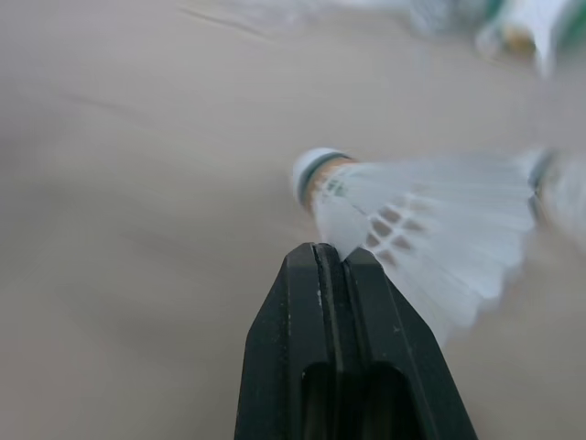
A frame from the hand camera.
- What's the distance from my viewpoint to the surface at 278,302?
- Close to 69 millimeters.
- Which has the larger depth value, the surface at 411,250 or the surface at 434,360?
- The surface at 411,250.
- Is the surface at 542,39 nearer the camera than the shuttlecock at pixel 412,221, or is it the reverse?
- The shuttlecock at pixel 412,221.
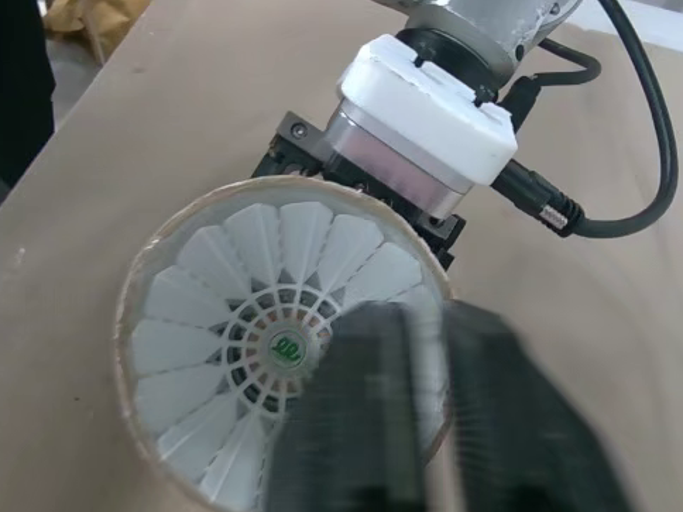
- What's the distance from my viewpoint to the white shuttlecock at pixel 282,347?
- Close to 123 millimeters.
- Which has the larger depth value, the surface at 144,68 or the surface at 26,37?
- The surface at 26,37.
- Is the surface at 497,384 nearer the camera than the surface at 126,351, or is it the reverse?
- The surface at 497,384.
